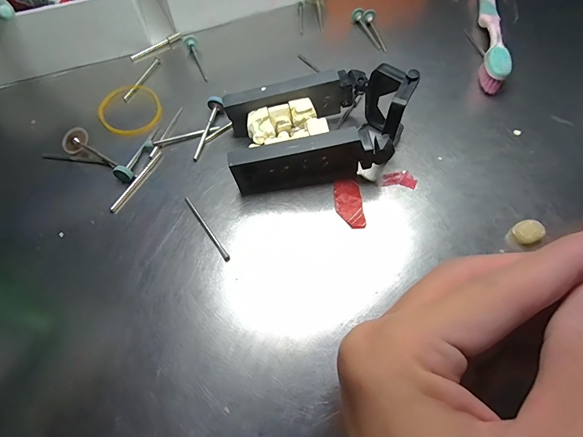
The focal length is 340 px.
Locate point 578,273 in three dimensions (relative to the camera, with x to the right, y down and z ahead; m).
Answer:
(0.079, 0.015, 0.093)

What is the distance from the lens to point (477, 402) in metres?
0.082

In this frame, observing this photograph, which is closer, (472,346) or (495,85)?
(472,346)

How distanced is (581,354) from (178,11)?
29.5 centimetres

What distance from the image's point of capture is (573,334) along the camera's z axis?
0.280ft

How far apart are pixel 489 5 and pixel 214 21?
0.210 metres

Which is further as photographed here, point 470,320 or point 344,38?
point 344,38

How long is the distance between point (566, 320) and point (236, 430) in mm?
269

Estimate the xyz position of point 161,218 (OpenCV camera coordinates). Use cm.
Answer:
(-12.7, 0.0, 33.2)

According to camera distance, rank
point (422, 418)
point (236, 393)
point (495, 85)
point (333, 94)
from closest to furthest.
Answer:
point (422, 418)
point (333, 94)
point (495, 85)
point (236, 393)

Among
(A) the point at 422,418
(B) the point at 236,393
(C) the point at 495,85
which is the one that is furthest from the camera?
(B) the point at 236,393

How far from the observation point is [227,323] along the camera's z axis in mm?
330

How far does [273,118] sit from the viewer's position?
0.185 m

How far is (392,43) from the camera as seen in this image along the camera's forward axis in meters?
0.311

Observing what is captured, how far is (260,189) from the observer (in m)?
0.179

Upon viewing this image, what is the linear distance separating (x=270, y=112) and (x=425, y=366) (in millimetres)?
146

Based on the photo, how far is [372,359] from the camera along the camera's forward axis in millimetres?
84

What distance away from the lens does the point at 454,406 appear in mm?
78

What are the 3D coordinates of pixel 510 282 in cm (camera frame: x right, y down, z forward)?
(5.9, 1.7, 9.1)

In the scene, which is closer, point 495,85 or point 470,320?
point 470,320

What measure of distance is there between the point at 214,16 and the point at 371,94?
0.156m

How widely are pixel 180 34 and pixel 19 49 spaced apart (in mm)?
106

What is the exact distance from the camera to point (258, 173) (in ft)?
0.562
